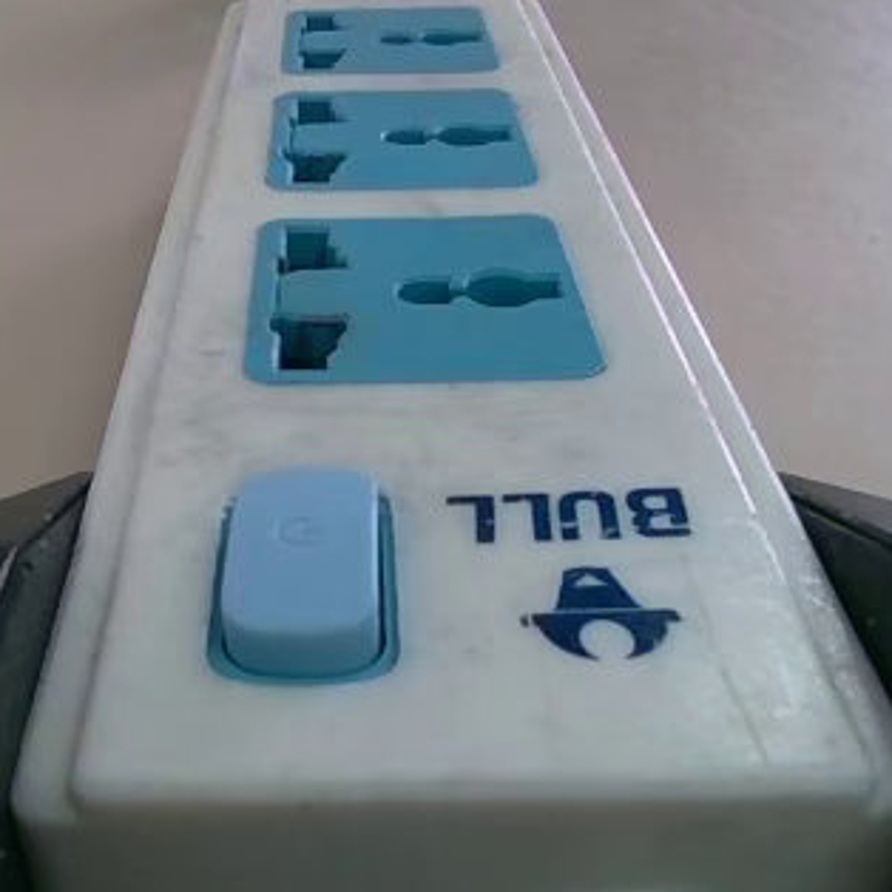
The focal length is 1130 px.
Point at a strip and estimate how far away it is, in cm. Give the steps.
Pixel: (441, 484)
Edges: (61, 609), (757, 442)
Span in the image = √((757 − 61)² + (609 − 442)²) = 716 px
Actual span ≈ 5.5 cm
Distance = focal length × actual span / span in the image = 1130 × 5.5 / 716 = 8.7 cm
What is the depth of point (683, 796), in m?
0.065
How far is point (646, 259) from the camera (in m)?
0.118
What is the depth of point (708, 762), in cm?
6.6
